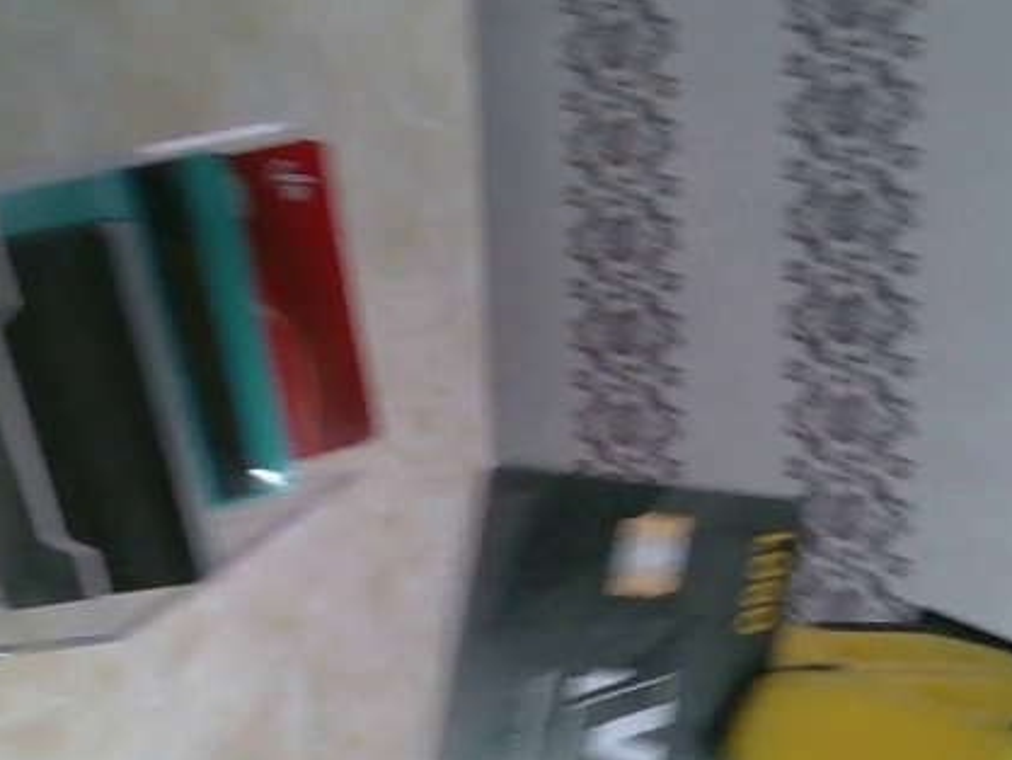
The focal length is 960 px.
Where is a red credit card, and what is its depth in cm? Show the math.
Position in the image: (294, 233)
Edge pixels: (275, 145), (337, 448)
Size in the image = √((337 − 275)² + (448 − 145)²) = 309 px
True size ≈ 8.3 cm
Depth = focal length × true size ÷ size in the image = 960 × 8.3 ÷ 309 = 25.8 cm
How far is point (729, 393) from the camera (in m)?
0.60
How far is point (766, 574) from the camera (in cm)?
13.9
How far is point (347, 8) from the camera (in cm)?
41.8
